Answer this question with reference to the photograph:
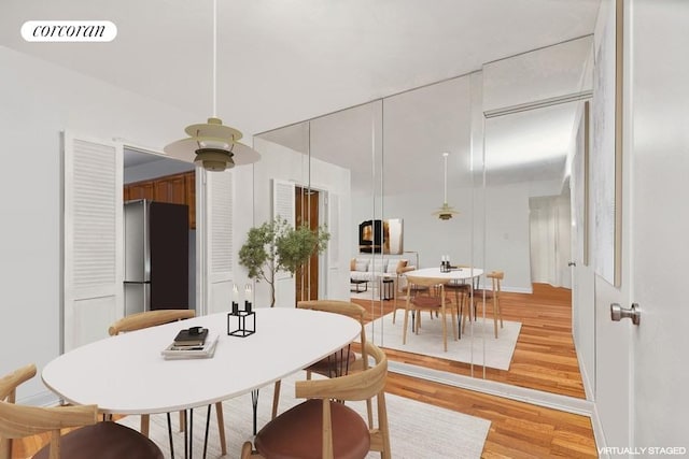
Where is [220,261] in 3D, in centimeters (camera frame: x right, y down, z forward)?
(-146, 38, 390)

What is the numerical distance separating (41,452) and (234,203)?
10.4 ft

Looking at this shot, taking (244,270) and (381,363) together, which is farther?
(244,270)

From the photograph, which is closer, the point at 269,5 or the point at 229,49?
the point at 269,5

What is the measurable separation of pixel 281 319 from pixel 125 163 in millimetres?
5032

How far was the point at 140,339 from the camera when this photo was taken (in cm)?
160

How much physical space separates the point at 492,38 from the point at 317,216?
98.6 inches

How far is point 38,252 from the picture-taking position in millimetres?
2514

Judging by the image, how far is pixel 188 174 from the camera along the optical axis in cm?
485

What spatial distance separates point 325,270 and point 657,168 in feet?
11.3

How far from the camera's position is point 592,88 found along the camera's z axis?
215cm

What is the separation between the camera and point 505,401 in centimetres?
250

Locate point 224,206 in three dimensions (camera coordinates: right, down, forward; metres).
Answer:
(-1.43, -0.27, 3.96)

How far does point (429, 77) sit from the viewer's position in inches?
114

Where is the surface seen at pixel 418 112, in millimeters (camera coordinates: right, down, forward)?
(719, -1144, 3246)

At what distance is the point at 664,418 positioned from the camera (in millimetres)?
743

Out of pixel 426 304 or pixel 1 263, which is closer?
pixel 1 263

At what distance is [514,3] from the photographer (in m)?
1.98

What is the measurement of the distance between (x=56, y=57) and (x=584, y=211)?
402 centimetres

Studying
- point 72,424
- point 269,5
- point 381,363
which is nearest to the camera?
point 72,424

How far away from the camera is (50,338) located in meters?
2.55

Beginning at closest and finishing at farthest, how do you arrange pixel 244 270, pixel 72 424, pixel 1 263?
pixel 72 424, pixel 1 263, pixel 244 270

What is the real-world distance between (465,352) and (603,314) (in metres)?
1.34
